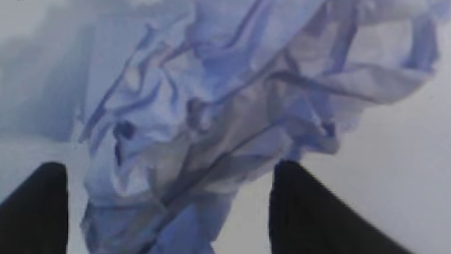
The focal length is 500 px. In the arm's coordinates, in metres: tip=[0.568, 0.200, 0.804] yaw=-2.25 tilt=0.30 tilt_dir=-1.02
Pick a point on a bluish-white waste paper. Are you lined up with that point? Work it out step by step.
Bluish-white waste paper: at (244, 74)
Spot straight below the gripper: (168, 197)
Gap right in the picture ~ 0.011 m
Gap up in the picture ~ 0.032 m
Picture right, in the arm's axes = (cos(yaw), sin(yaw)) = (cos(-2.25), sin(-2.25)) = (-0.628, -0.778)
Picture up, in the arm's axes = (-sin(yaw), cos(yaw)) = (0.778, -0.628)
Move = gap right * picture right + gap up * picture up = 0.011 * (-0.628, -0.778) + 0.032 * (0.778, -0.628) = (0.018, -0.029) m
Goal = tip + move = (0.568, 0.200) + (0.018, -0.029) = (0.586, 0.171) m
Length of the move = sqrt(0.018**2 + (-0.029)**2) = 0.034 m
Lined up (within 0.02 m)? 0.034 >= 0.02, so no
